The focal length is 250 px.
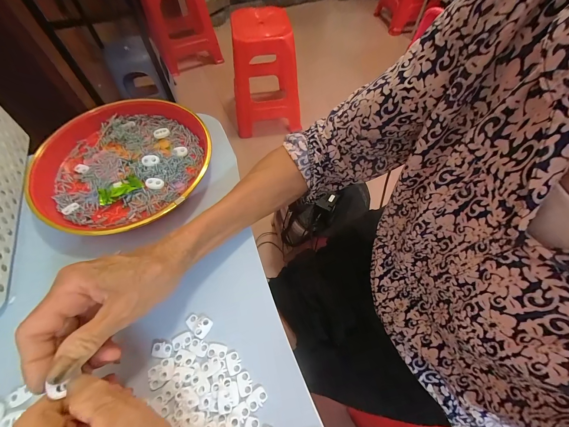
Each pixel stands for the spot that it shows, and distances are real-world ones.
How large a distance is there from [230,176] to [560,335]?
341 millimetres

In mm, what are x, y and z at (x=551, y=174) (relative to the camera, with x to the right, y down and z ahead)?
(161, -23, 150)

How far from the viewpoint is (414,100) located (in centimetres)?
22.7

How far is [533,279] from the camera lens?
174 millimetres

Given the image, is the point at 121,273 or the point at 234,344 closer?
the point at 121,273

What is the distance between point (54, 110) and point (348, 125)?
1907 mm

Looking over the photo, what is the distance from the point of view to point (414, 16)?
6.264 ft

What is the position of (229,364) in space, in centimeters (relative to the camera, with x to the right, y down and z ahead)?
(-5.2, 14.0, 23.1)

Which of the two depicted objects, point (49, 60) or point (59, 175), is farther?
point (49, 60)

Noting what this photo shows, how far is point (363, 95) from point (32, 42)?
1.730 metres

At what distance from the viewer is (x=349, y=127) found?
0.906 feet

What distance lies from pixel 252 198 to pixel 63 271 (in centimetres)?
17.2

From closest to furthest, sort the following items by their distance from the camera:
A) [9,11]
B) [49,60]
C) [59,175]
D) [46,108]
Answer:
[59,175], [9,11], [49,60], [46,108]

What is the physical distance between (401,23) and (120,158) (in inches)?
94.77

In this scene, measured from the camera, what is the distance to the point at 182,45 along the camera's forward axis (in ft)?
5.993

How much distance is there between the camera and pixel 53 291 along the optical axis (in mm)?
180

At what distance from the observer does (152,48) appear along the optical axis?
5.235ft

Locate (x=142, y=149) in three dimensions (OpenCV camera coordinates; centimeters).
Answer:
(-20.4, -9.1, 35.6)

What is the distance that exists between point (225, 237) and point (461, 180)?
0.230m

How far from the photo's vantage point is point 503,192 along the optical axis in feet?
0.613

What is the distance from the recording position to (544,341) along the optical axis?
0.174 m

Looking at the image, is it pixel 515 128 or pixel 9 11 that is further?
pixel 9 11

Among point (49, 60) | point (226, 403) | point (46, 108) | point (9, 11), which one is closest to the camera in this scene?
point (226, 403)
